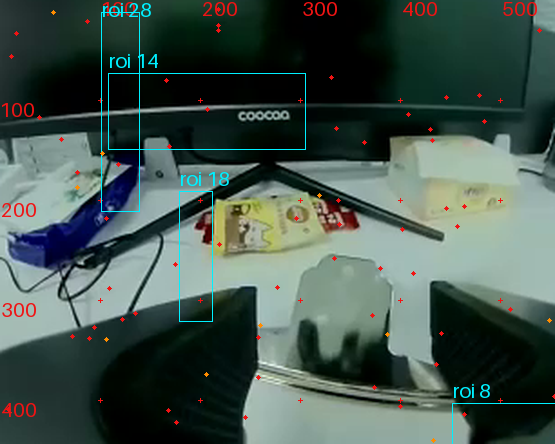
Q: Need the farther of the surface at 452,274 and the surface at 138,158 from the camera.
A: the surface at 138,158
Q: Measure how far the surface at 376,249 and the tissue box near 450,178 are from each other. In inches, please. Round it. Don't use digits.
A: four inches
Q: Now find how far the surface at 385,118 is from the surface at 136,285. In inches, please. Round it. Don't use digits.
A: ten inches
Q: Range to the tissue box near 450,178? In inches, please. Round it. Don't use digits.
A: nine inches
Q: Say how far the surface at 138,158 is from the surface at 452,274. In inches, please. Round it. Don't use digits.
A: fifteen inches
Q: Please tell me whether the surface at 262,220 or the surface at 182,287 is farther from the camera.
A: the surface at 262,220
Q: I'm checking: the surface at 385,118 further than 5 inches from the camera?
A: yes
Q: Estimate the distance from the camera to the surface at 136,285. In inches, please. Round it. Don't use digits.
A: nine inches
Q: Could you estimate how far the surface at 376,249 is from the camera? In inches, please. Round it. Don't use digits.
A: nine inches
